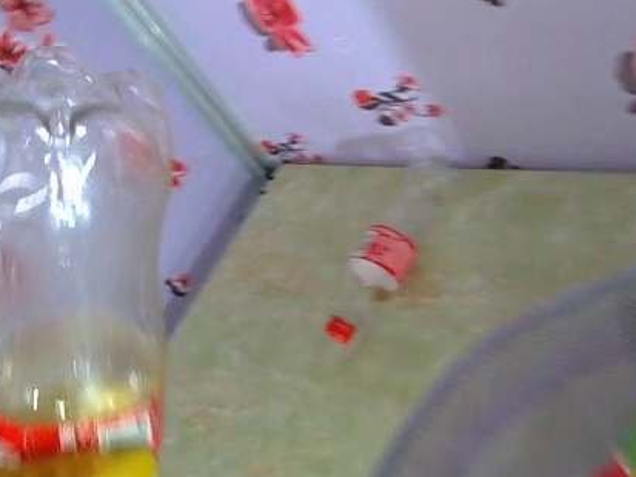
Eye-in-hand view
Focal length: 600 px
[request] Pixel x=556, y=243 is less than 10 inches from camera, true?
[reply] nope
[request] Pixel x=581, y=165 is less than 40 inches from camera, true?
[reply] yep
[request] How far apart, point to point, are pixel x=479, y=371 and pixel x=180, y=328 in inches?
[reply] 24.7 inches
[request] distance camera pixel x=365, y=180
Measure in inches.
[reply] 32.1 inches
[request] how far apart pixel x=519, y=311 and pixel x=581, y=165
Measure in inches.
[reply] 7.9 inches
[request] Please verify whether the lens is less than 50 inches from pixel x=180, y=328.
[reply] yep
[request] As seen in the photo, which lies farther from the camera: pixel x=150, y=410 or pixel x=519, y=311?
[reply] pixel x=519, y=311
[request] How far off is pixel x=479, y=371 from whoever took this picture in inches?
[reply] 9.8 inches
